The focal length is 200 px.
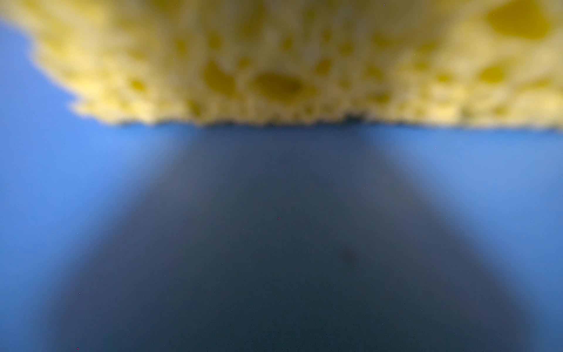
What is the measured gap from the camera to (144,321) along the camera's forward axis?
0.058m

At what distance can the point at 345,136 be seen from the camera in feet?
0.272

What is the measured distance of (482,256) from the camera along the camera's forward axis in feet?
0.208

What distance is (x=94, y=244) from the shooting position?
0.224 ft

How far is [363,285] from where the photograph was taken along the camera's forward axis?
61 mm

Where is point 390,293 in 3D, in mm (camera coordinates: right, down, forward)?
(33, 35, 60)

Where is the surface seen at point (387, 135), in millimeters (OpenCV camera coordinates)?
(45, -14, 83)

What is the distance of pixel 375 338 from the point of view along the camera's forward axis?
0.056m

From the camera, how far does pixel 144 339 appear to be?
5.6 centimetres

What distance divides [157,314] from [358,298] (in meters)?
0.060

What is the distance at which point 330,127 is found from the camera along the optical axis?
85 millimetres

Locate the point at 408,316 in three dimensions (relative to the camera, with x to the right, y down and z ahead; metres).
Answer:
(0.037, 0.039, 0.058)

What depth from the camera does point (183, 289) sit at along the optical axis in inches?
2.43
